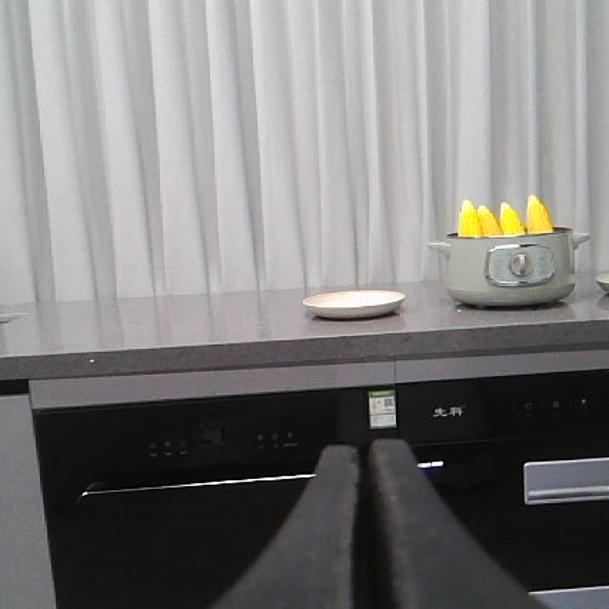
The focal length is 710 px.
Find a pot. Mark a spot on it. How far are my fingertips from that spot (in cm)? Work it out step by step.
Where the fingertips would meet: at (360, 492), depth ≈ 12.0 cm
Pot: at (528, 268), depth ≈ 123.5 cm
Ahead = object depth - fingertip depth = 123.5 - 12.0 = 111.5 cm
Right of the fingertips ≈ 29.2 cm
Down from the fingertips ≈ -11.1 cm
Distance = √(ahead² + right² + down²) = √(111.5² + 29.2² + (-11.1)²) = 115.8 cm
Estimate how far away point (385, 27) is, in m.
1.67
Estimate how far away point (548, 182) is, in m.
1.76
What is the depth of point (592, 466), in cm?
121.1
